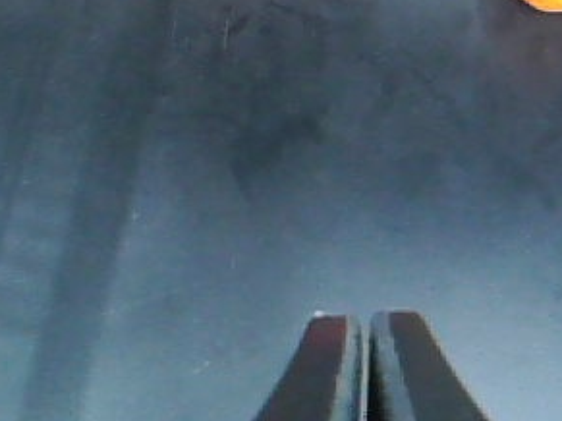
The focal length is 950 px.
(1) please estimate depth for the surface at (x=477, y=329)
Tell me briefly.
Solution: The distance from the camera to the surface at (x=477, y=329) is 0.498 meters.
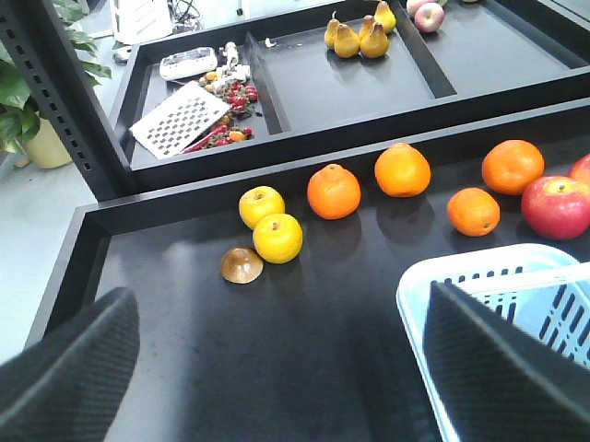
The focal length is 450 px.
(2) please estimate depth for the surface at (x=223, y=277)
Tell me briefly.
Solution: The distance from the camera to the surface at (x=223, y=277) is 0.746 meters.
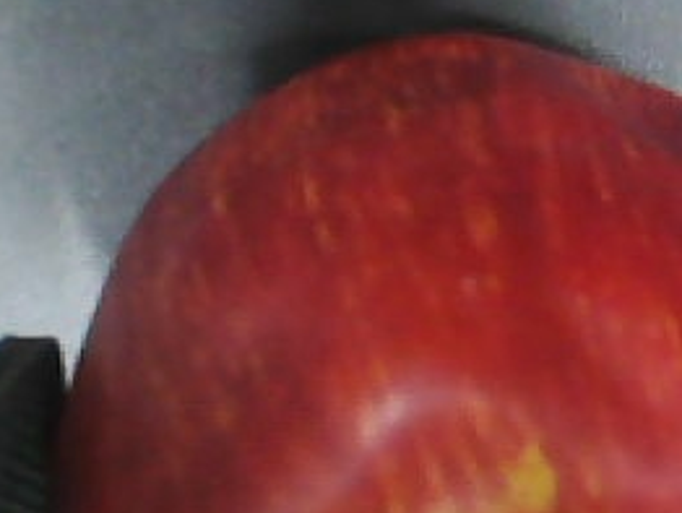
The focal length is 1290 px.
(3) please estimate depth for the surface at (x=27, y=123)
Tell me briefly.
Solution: The distance from the camera to the surface at (x=27, y=123) is 0.143 meters.
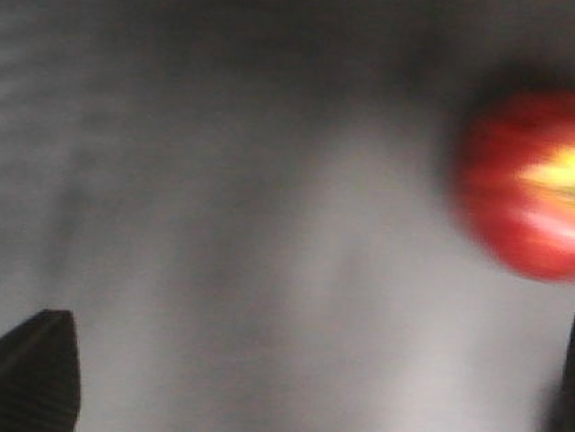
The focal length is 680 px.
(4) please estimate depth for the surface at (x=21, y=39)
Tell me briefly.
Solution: The distance from the camera to the surface at (x=21, y=39) is 0.325 meters.
